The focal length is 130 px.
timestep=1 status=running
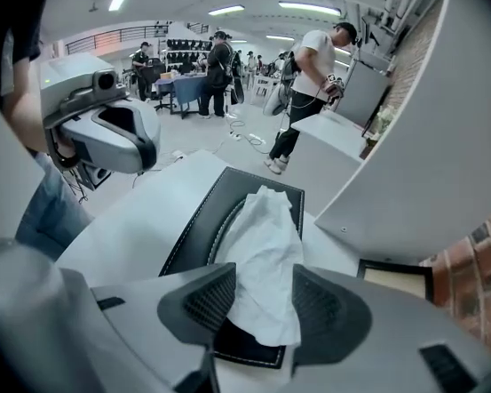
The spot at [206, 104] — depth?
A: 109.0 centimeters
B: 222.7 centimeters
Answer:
B
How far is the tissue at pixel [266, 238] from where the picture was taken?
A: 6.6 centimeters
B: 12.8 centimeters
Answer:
B
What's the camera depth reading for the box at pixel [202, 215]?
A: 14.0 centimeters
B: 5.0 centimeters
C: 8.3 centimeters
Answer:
A
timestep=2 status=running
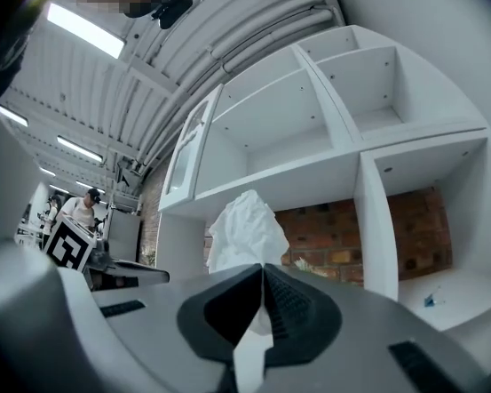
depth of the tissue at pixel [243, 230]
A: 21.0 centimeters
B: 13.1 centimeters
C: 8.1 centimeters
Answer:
B
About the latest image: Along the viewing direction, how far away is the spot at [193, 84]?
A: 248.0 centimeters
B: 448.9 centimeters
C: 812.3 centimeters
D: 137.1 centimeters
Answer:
D
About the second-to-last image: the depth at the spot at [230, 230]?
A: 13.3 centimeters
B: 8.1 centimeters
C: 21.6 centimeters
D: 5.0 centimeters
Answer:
A
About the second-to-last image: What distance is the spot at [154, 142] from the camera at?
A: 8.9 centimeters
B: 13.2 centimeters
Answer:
A
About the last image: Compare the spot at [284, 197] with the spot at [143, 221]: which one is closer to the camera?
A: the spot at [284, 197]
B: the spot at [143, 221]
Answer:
A
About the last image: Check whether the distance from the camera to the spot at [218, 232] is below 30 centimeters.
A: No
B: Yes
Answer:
B
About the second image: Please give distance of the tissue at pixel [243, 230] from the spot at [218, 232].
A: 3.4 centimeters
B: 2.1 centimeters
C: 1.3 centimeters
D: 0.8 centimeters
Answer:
A
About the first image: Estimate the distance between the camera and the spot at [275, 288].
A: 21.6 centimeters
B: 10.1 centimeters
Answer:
B
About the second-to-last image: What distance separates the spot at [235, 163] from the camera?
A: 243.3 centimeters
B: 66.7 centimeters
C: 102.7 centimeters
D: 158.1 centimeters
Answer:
D
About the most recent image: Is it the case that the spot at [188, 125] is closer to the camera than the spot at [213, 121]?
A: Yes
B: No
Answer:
B
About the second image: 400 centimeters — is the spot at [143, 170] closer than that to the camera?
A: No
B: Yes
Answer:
B
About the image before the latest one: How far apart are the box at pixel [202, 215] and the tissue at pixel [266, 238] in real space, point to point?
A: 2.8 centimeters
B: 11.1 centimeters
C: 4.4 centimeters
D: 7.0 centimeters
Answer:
D
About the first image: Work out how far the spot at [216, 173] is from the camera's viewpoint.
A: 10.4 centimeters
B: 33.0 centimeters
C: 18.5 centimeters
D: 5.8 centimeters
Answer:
B
